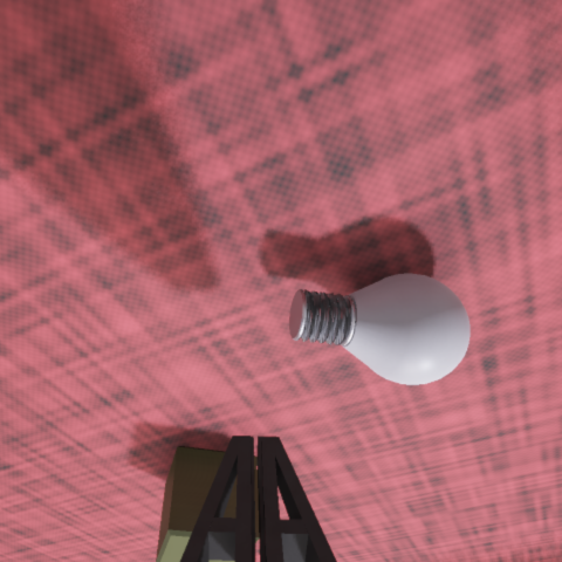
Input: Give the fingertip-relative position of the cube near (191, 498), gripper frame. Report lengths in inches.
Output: left: 0.9 inches, down: 2.4 inches, forward: 1.3 inches
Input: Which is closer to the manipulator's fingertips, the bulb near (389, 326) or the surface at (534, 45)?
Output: the bulb near (389, 326)
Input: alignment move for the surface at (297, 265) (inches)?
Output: right: 0.5 inches, up: 1.5 inches
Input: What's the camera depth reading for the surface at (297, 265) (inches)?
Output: roughly 4.8 inches
